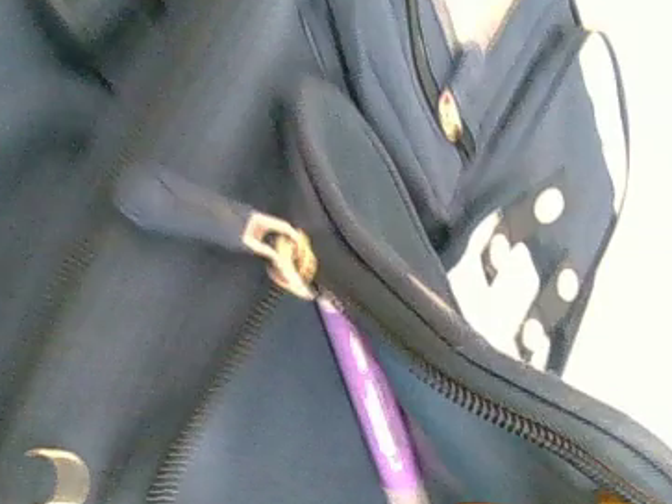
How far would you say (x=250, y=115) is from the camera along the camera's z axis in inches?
7.45

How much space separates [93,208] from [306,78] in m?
0.074

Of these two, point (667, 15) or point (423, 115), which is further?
point (667, 15)

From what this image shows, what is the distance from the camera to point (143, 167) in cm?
16.7

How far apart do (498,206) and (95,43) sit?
198mm

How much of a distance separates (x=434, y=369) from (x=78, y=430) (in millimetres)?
83

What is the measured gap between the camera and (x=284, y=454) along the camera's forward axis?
0.218 meters

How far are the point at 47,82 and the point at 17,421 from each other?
8.8cm

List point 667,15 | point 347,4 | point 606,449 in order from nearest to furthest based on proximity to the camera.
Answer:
point 606,449
point 347,4
point 667,15

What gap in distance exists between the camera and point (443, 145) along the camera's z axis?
0.284m

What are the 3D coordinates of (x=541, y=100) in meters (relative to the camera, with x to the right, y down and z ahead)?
(0.090, -0.067, 0.337)

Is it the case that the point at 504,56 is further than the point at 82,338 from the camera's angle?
Yes

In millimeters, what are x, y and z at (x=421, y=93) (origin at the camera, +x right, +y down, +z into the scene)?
(30, -56, 265)

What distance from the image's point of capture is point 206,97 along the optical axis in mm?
179

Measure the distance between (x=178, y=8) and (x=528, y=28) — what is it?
0.621 ft

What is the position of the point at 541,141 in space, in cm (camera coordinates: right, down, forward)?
(9.3, -5.0, 34.6)

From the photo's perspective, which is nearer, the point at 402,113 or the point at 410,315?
the point at 410,315

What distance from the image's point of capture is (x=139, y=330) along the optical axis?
172 millimetres

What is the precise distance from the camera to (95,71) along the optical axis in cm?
18.8

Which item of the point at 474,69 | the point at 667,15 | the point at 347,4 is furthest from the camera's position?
the point at 667,15

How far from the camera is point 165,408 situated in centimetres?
18.1

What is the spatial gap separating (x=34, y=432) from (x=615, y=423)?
0.406 feet

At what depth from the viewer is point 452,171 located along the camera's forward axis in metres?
0.294
